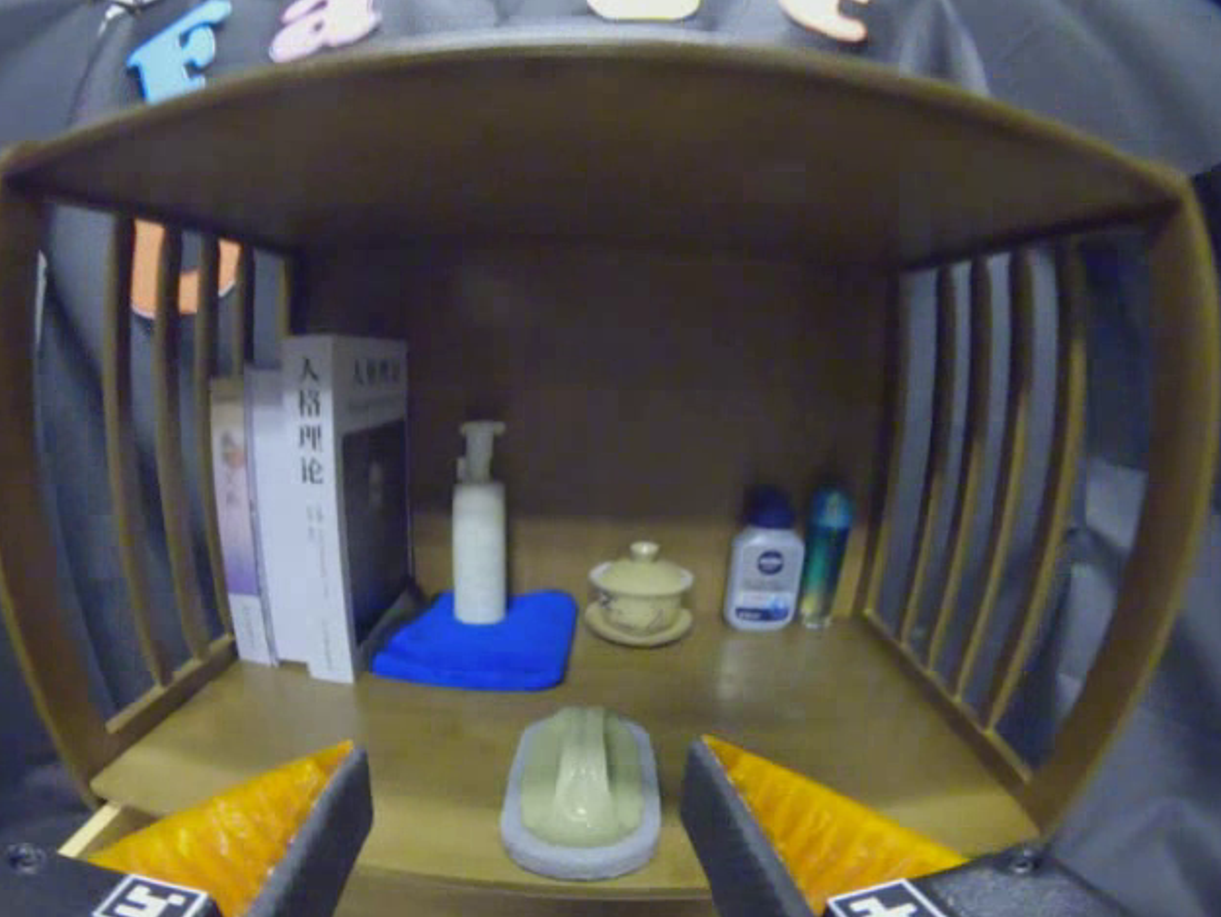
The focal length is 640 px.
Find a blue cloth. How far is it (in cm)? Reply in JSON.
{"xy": [441, 652], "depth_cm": 44.7}
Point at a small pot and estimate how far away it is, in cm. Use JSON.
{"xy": [642, 584], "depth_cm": 48.4}
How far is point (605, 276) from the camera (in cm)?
49.2
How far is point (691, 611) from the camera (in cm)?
56.4
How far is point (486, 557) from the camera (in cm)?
51.7
